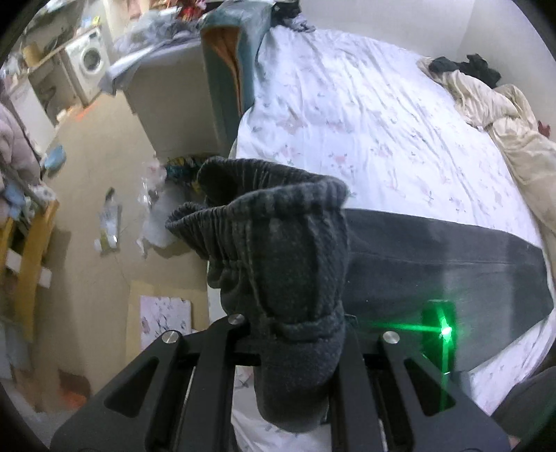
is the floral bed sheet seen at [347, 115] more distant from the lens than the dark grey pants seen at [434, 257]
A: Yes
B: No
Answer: A
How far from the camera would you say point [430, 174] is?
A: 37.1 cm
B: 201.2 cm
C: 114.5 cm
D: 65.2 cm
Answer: A
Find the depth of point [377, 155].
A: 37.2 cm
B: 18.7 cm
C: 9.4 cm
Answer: A
